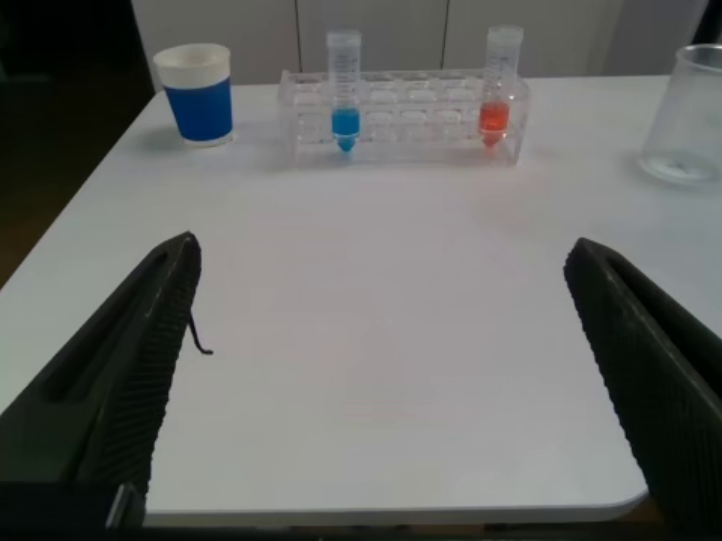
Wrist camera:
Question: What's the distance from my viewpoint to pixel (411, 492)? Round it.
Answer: approximately 25 centimeters

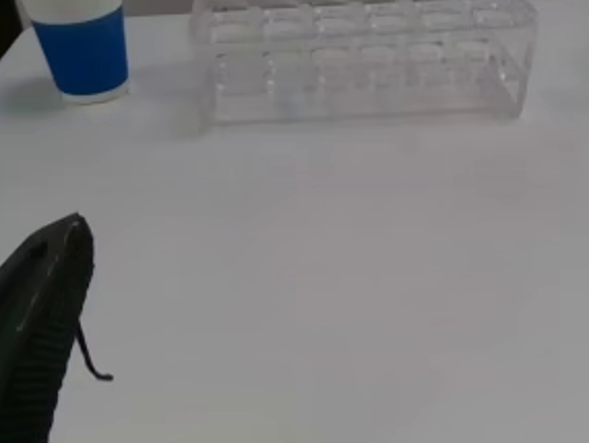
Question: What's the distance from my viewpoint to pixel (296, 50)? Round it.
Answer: approximately 48 centimeters

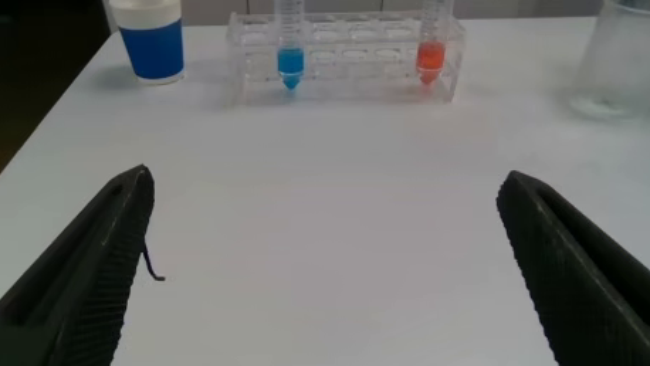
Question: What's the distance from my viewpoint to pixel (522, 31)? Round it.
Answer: approximately 67 centimeters

